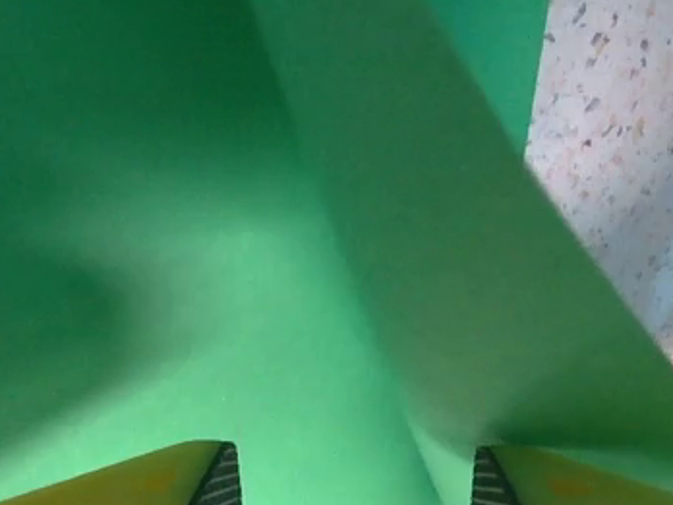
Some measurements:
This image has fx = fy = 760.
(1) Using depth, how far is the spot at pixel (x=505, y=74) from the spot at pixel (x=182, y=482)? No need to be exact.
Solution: 3in
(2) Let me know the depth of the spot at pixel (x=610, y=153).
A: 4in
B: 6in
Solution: B
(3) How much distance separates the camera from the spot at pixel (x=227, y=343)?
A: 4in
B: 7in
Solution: A
